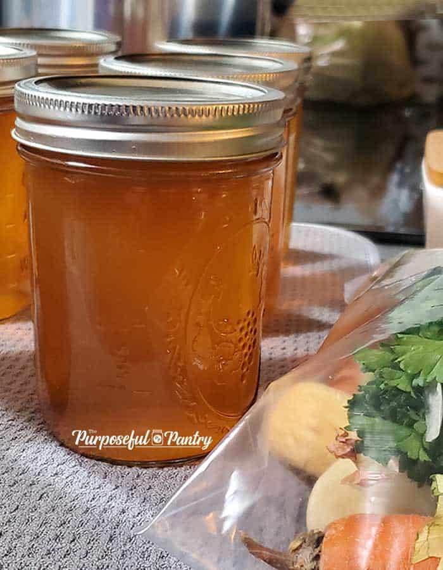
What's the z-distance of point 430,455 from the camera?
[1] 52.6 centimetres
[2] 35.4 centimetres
2

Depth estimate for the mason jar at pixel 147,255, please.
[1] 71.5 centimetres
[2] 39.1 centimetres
2

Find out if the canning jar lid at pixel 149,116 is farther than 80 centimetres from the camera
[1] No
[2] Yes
1

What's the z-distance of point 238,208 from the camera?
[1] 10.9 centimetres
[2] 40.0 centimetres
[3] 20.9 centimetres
2

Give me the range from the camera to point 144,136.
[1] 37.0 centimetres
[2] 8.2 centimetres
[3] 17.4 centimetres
1

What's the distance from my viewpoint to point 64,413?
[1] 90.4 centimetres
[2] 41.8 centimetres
2

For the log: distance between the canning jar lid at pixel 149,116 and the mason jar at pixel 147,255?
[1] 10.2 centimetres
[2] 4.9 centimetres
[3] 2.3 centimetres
2

